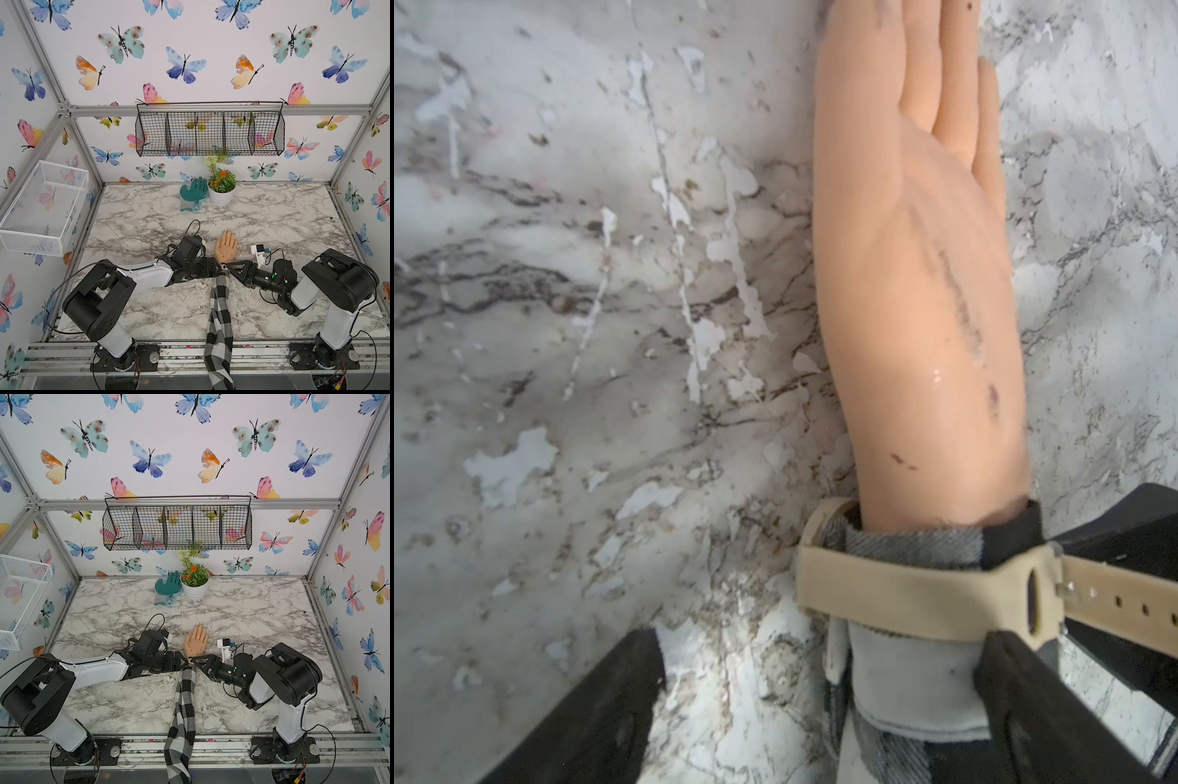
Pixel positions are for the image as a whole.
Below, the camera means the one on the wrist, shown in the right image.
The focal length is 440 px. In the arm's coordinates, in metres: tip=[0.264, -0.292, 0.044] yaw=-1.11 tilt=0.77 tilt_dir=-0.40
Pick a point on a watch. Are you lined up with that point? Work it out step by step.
Watch: pixel (918, 597)
Spot straight below the gripper: (747, 595)
Offset right in the picture: about 0.018 m
Offset up in the picture: about 0.010 m
Picture right, in the arm's axes = (cos(yaw), sin(yaw)) = (cos(-1.11), sin(-1.11)) = (0.445, -0.896)
Picture up, in the arm's axes = (-sin(yaw), cos(yaw)) = (0.896, 0.445)
Move = offset right * picture right + offset up * picture up = 0.018 * (0.445, -0.896) + 0.010 * (0.896, 0.445) = (0.017, -0.012) m
New position = tip + move = (0.264, -0.292) + (0.017, -0.012) = (0.281, -0.304) m
Length of the move = sqrt(0.017^2 + (-0.012)^2) = 0.021 m
Lined up (within 0.02 m)? 0.021 >= 0.02, so no
